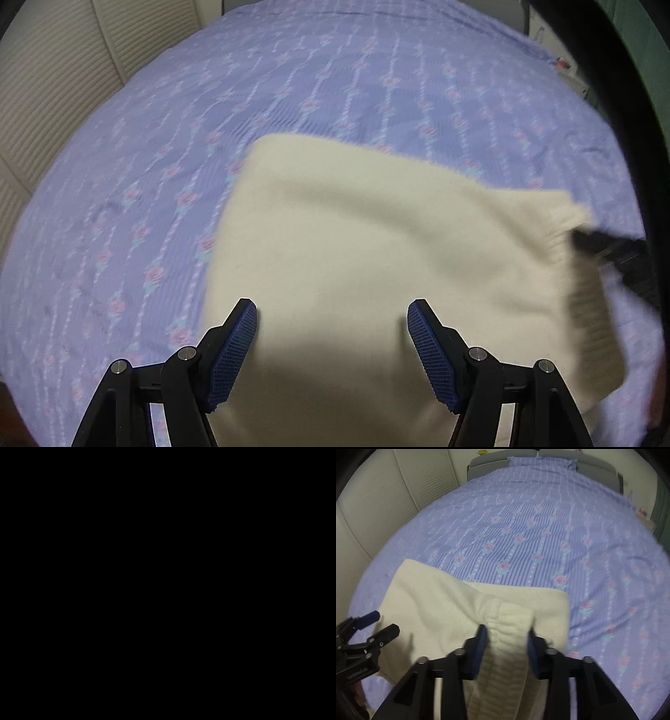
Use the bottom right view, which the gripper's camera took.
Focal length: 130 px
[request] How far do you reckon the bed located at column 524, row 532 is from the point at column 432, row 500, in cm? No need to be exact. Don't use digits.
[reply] One hundred eighty-one centimetres
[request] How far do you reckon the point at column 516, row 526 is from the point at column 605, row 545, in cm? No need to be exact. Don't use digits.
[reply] Twenty-two centimetres
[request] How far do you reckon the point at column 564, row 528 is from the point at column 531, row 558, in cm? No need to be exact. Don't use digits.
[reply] Fourteen centimetres
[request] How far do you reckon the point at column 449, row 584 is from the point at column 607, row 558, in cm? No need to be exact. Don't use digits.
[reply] Thirty centimetres
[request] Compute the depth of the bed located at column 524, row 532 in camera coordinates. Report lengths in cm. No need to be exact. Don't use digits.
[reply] Twenty-seven centimetres
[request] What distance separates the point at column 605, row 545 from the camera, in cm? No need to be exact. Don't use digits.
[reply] Twenty-two centimetres
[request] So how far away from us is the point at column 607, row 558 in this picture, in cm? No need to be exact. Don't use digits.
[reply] Twenty centimetres
